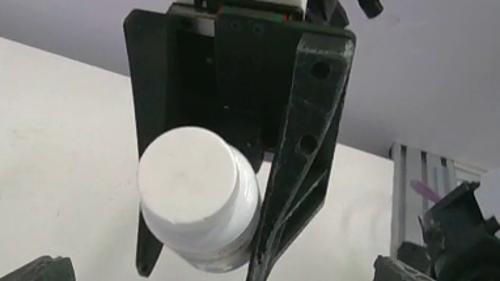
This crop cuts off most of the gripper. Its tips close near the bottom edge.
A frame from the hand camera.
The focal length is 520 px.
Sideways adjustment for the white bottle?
left by 0.9cm

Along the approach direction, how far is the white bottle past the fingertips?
5.2cm

